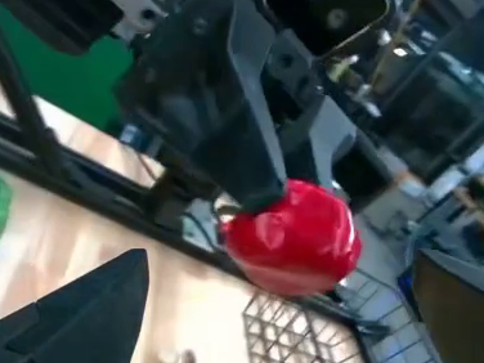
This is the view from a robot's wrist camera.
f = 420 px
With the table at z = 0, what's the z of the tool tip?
10.8 inches.
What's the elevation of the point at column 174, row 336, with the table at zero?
0.0 inches.
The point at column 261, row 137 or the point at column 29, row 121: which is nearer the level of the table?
The point at column 29, row 121.
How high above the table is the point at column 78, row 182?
0.9 inches.
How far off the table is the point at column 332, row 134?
11.6 inches.
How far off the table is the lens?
12.8 inches.
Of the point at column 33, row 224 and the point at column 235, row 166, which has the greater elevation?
The point at column 235, row 166.
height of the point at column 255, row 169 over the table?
11.2 inches.
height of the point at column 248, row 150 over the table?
11.3 inches.
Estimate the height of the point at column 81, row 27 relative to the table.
10.6 inches.
